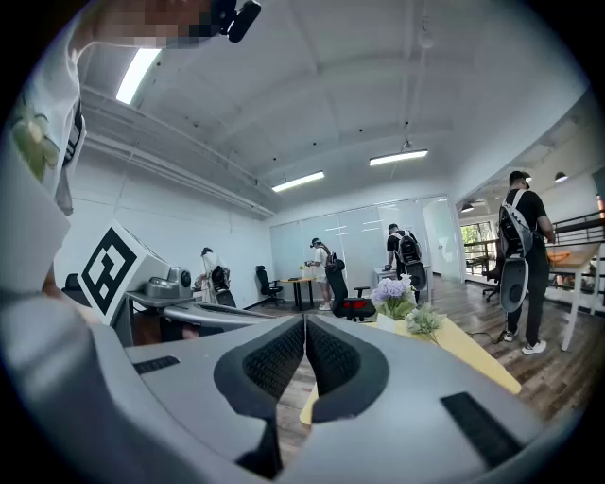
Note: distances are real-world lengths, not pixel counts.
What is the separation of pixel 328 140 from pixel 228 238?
3.720 metres

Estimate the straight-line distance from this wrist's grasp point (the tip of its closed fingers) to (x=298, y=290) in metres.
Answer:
3.801

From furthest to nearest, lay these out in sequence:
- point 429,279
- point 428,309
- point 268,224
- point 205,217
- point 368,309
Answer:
point 268,224 → point 205,217 → point 429,279 → point 368,309 → point 428,309

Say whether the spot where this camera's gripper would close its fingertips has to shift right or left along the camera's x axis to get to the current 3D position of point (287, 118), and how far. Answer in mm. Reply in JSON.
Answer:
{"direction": "left", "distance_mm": 367}

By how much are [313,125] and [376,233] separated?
3243mm

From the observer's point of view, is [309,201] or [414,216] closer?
[414,216]

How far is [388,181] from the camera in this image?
12.407 ft

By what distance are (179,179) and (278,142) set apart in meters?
2.418

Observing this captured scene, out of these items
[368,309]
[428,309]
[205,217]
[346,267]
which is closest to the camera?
[428,309]

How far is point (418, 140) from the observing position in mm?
2682

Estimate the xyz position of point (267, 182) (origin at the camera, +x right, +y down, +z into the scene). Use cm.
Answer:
(-122.0, -201.1, 440.4)

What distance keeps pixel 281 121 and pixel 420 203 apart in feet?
13.809

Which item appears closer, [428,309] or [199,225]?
[428,309]

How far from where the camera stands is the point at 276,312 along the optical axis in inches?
138.35

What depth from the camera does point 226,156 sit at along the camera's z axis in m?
3.156

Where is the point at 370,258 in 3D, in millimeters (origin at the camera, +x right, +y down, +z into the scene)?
(1822, 401, 3827)

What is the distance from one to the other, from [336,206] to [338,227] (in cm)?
67.7

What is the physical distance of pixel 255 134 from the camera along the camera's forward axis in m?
2.768

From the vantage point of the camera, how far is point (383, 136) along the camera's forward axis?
9.186 ft

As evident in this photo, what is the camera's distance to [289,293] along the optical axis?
4550 mm

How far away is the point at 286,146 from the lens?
10.891 ft

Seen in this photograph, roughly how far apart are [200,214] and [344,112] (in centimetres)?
398.7

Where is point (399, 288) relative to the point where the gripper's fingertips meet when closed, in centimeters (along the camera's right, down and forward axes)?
(30.0, 8.6, 28.5)

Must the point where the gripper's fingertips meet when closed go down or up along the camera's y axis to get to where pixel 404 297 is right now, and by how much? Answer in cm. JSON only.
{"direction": "down", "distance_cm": 12.2}

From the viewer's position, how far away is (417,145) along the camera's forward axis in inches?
111.81

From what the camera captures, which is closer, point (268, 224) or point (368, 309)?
point (368, 309)

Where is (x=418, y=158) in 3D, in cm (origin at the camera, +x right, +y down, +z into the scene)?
(348.9, -266.0, 335.7)
